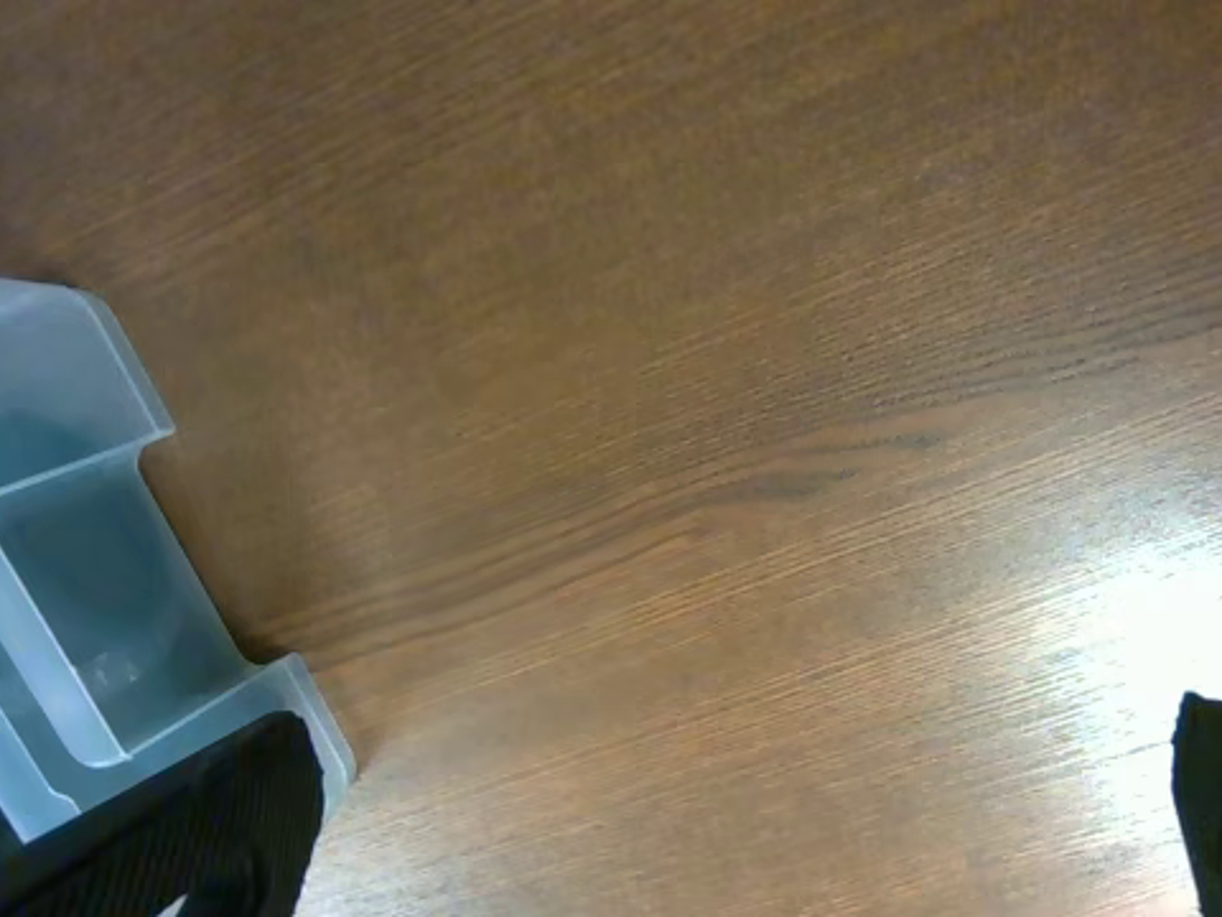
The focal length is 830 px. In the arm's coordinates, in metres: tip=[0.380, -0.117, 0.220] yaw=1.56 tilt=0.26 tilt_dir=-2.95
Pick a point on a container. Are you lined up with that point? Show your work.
Container: pixel (87, 676)
Going straight down, the gripper lands at: (746, 444)
Error right in the image ≈ -0.207 m
Error up in the image ≈ -0.065 m
Image right, in the arm's axes = (cos(yaw), sin(yaw)) = (cos(1.56), sin(1.56)) = (0.011, 1.000)
Image up, in the arm's axes = (-sin(yaw), cos(yaw)) = (-1.000, 0.011)
Move = error right * image right + error up * image up = -0.207 * (0.011, 1.000) + (-0.065) * (-1.000, 0.011) = (0.063, -0.208) m
New position = tip + move = (0.380, -0.117) + (0.063, -0.208) = (0.443, -0.325) m
Distance to move = sqrt(0.063^2 + (-0.208)^2) = 0.217 m
Lined up (within 0.02 m)? 0.217 >= 0.02, so no
